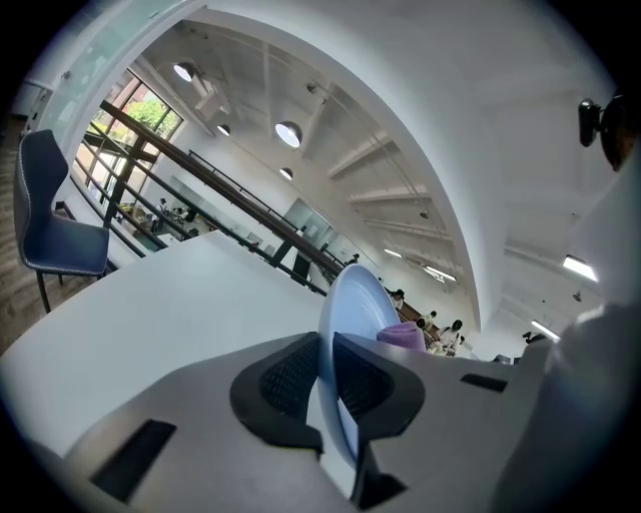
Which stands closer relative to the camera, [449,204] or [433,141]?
[433,141]

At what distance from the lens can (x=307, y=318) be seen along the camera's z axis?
63.3 cm

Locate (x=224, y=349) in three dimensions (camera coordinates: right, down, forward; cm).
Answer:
(-19.7, 18.7, 25.7)

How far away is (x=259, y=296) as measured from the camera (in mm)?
528

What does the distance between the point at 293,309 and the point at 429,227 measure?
512.2 cm

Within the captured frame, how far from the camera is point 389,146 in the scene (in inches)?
109.23

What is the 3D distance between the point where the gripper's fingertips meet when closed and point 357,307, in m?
0.08

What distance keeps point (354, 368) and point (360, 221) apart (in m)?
7.39

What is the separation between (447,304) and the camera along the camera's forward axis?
14.296ft

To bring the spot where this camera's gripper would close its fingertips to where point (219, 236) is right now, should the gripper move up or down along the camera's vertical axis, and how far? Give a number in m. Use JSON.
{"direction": "up", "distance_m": 0.168}

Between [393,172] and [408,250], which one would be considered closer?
[393,172]

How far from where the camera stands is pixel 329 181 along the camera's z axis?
613.7 centimetres

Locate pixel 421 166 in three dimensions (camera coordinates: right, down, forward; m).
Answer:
(0.941, -0.862, 1.122)

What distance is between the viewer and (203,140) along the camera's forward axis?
13.584 feet

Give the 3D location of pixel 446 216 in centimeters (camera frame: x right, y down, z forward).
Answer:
(144.7, -48.8, 140.6)

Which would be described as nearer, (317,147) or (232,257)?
(232,257)

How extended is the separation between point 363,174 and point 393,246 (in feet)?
11.12

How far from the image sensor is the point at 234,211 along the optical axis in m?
5.37

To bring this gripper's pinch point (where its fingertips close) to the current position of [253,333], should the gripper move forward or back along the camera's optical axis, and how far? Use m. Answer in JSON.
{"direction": "forward", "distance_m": 0.247}

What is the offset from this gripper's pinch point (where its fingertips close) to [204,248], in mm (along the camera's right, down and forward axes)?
(-451, -94, 391)

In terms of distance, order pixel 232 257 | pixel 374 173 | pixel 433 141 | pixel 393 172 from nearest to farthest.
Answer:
pixel 232 257 → pixel 433 141 → pixel 393 172 → pixel 374 173

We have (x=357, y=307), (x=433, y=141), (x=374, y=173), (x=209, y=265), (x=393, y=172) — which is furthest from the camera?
(x=374, y=173)

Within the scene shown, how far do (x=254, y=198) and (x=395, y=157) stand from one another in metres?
5.21

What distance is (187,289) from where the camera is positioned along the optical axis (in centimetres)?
30.5

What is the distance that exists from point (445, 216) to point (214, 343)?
2.13m

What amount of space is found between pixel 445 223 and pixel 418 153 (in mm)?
956

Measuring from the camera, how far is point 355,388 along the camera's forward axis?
0.08 metres
